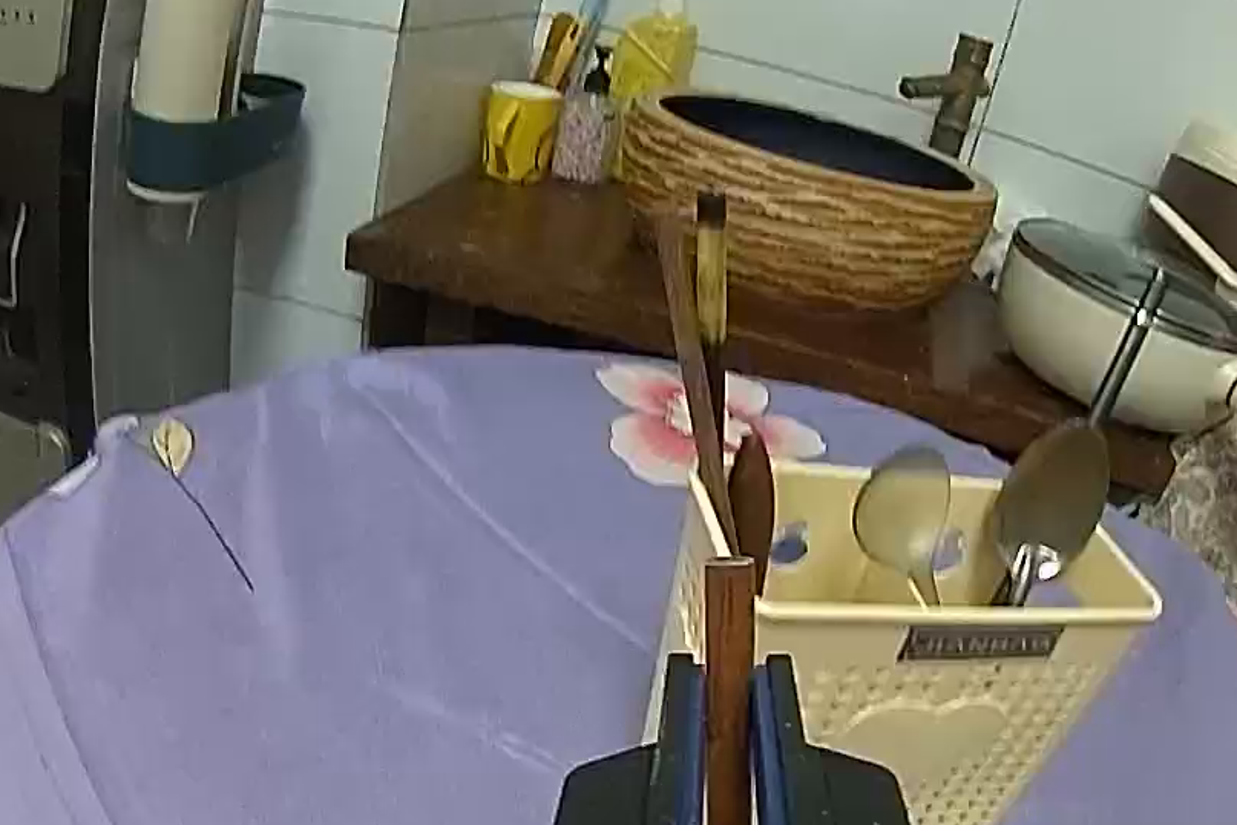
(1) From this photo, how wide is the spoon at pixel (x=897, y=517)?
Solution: 0.03 m
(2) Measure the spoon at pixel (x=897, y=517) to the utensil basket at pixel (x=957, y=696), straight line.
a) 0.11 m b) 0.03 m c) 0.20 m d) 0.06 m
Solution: d
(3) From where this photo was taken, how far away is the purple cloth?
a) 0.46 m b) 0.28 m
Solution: b
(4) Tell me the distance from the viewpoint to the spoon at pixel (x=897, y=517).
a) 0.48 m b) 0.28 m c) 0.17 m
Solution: b
